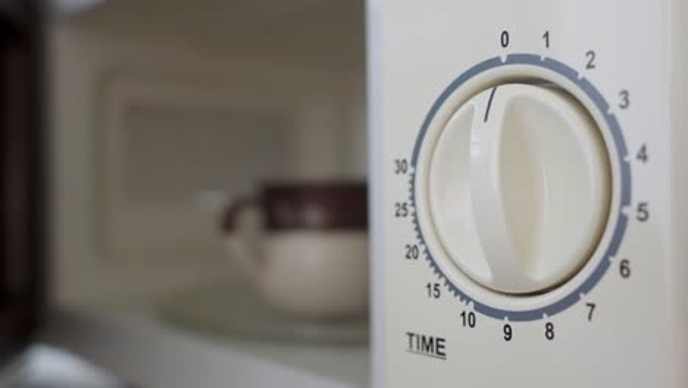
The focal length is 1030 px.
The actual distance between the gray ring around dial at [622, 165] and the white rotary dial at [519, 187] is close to 25 mm.
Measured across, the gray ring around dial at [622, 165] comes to 60 mm.
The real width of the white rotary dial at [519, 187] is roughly 49 mm.
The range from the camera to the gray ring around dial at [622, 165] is 233 mm.
